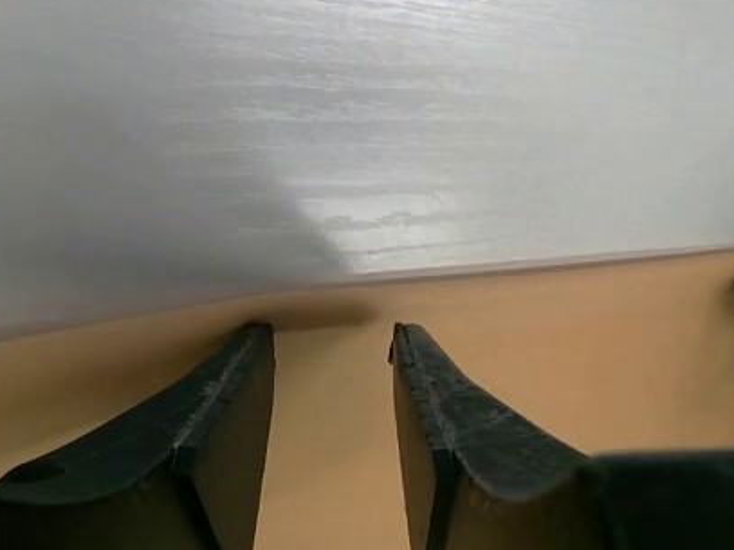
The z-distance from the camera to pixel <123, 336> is 135 millimeters.
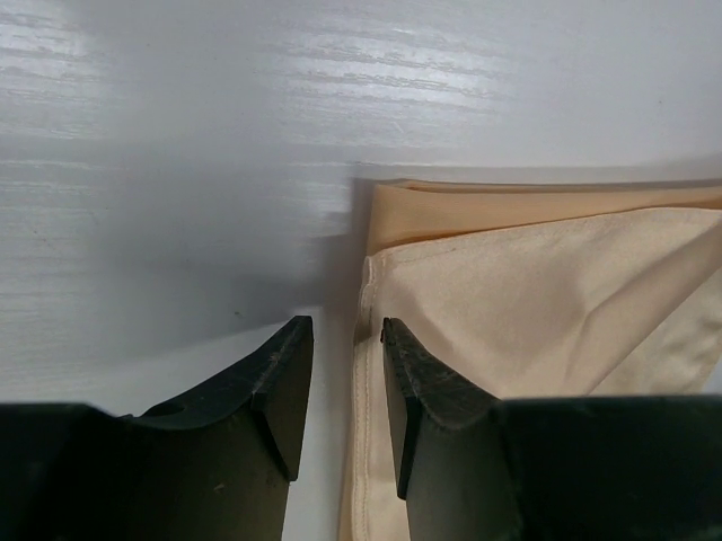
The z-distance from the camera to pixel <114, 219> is 120 millimeters.
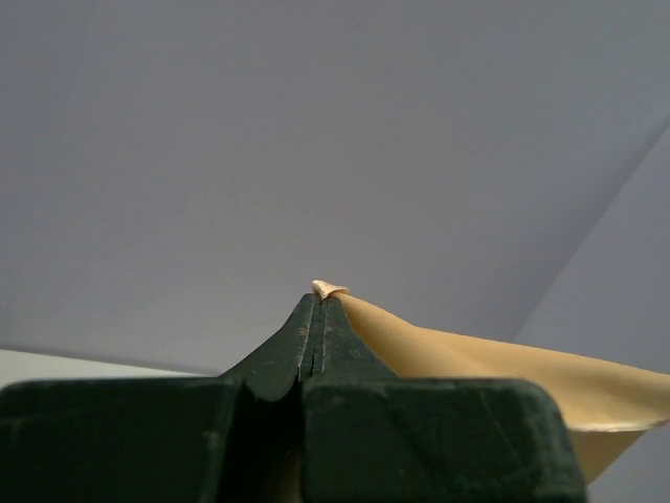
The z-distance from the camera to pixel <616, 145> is 808 millimeters.
